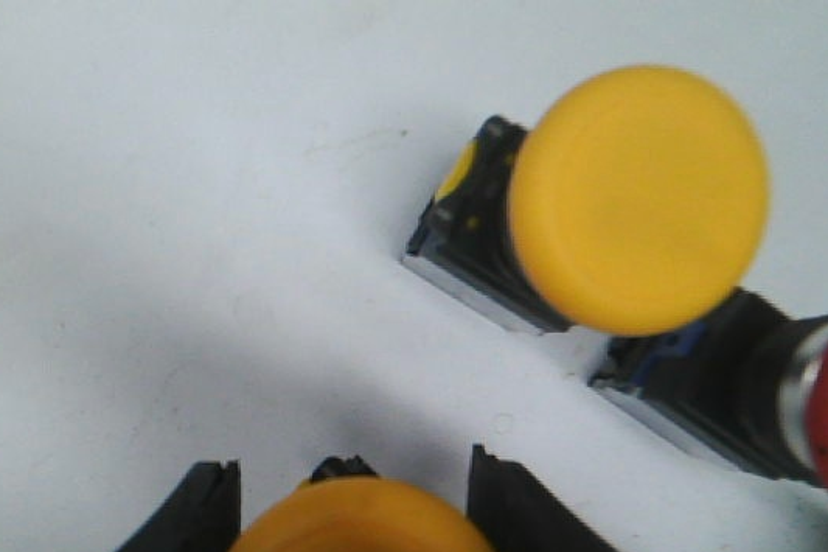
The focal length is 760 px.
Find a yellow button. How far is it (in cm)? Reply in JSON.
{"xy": [639, 198], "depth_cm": 10.8}
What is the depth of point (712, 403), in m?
0.149
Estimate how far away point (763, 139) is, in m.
0.193
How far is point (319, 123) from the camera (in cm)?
17.7
